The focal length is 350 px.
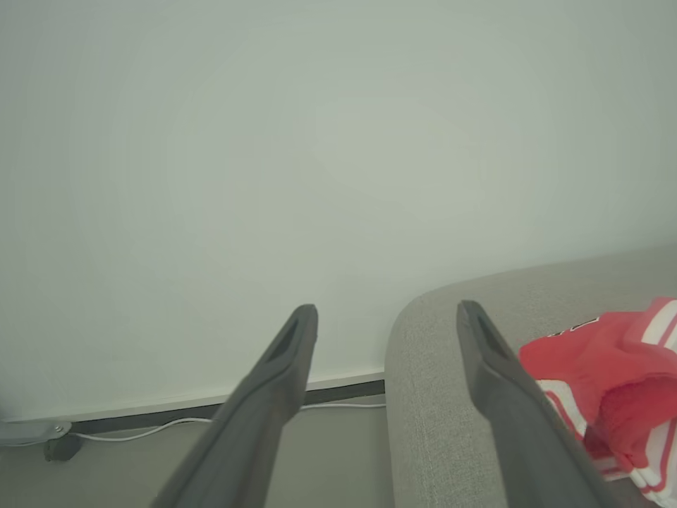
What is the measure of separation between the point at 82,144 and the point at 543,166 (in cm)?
71.7

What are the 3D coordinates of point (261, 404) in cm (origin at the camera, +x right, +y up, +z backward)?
(-1.7, -3.3, -7.5)

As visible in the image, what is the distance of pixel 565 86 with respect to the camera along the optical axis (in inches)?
19.03

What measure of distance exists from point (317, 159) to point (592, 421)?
49.3 cm

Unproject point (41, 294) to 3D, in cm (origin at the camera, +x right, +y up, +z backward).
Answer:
(-55.8, -7.8, -70.0)

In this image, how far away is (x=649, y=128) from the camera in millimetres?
495

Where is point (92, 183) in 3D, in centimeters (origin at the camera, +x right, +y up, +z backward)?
(-38.7, 11.1, -59.7)

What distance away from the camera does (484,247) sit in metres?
0.610

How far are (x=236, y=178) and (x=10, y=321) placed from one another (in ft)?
1.880

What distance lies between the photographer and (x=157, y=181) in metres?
0.590

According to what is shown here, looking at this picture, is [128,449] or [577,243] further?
[128,449]

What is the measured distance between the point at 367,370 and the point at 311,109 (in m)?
0.538

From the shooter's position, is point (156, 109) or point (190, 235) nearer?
point (156, 109)

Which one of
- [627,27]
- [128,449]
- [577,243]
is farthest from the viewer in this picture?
[128,449]

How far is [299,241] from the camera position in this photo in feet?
2.049

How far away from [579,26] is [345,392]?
781 mm

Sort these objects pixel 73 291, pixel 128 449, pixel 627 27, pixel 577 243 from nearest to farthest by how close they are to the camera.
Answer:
pixel 627 27
pixel 577 243
pixel 73 291
pixel 128 449

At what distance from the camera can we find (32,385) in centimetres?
81.7

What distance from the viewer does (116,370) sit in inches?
30.88

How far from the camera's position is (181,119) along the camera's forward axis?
54.6 cm

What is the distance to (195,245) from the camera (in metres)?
0.638

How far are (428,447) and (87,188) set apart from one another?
634mm
